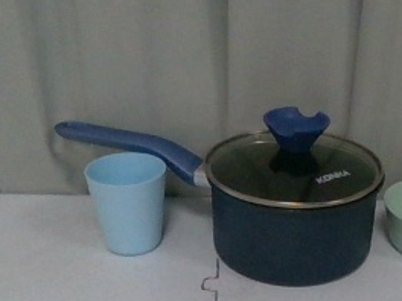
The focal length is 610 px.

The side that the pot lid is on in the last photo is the right.
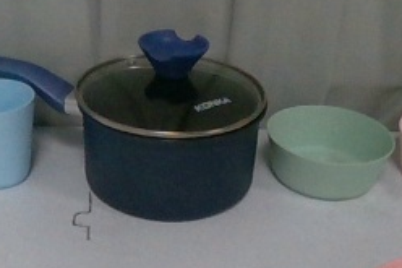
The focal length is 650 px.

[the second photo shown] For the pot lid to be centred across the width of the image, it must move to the right.
